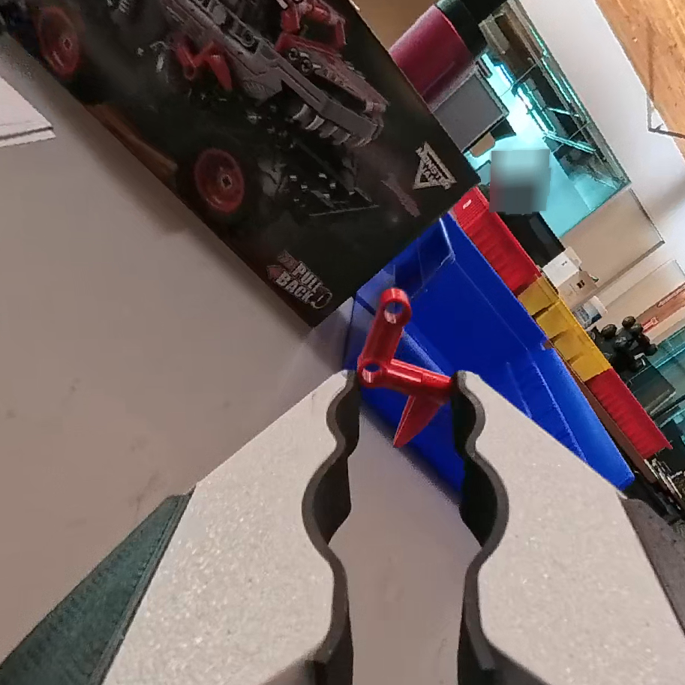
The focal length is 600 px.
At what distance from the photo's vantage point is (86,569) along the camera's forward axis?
158 mm

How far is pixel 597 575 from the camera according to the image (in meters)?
0.07

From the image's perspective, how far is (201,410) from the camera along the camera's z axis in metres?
0.25

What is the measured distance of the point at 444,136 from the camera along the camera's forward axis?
0.36 m

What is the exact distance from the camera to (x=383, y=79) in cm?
35.2

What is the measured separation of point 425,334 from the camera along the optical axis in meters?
0.66

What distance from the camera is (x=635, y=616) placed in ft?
0.22

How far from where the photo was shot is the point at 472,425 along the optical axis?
0.369 ft
